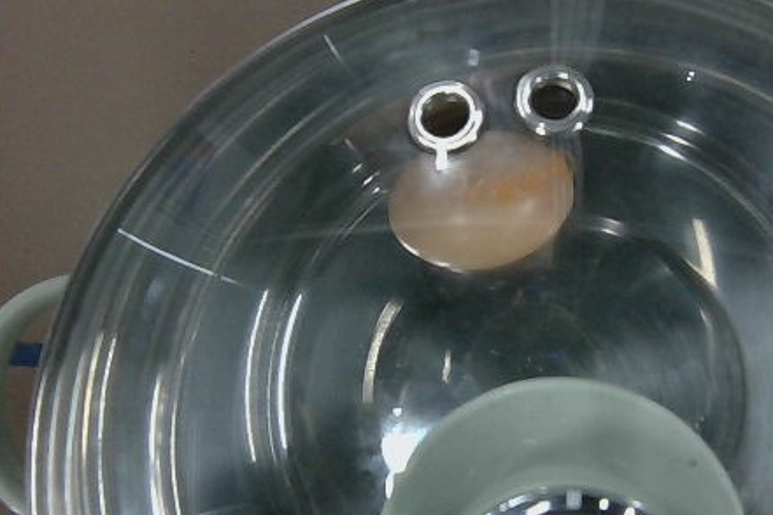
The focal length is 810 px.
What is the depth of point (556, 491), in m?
0.14
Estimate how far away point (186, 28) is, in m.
0.32
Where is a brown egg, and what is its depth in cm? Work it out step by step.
Pixel: (481, 207)
Edges: (395, 232), (571, 174)
Apparent span = √((571 - 395)² + (232 - 174)²) = 185 px
Physical span ≈ 5.6 cm
Distance = focal length · physical span / apparent span = 810 · 5.6 / 185 = 24.5 cm
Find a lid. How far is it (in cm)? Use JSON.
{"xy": [652, 186], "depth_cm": 24.3}
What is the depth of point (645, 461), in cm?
15.5
